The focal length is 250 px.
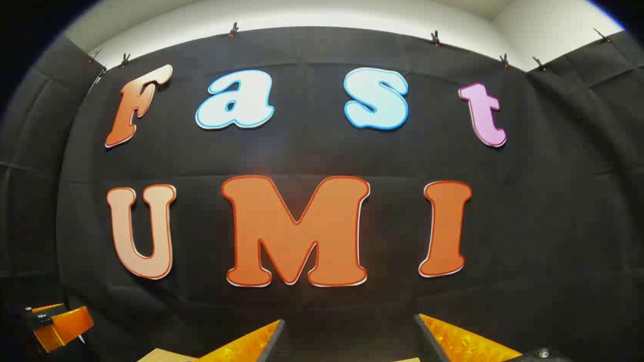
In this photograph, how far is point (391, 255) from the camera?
23.74 inches

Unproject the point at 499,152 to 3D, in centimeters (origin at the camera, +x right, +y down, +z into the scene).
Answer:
(64.9, -15.0, 73.7)

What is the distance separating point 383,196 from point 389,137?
196mm

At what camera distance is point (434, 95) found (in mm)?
745

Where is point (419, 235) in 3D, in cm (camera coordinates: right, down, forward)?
(27.1, 16.6, 62.3)

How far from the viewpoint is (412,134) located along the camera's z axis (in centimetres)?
68.3

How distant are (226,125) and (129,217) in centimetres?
41.0

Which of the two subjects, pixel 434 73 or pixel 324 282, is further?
pixel 434 73

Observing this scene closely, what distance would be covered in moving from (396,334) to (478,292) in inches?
12.88

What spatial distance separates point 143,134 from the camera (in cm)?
56.5

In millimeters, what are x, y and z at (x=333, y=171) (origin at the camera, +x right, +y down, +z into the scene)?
(29, -28, 625)

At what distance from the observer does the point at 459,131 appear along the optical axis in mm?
724

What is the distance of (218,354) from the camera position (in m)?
0.08

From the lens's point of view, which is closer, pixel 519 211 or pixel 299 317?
pixel 299 317

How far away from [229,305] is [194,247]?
20.4cm

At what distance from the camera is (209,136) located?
0.60m

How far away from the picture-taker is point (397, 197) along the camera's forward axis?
63.2 centimetres

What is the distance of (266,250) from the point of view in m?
0.57

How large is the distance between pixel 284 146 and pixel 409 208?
38.1cm

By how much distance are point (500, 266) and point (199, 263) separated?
3.155 feet

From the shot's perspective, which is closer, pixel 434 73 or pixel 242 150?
pixel 242 150
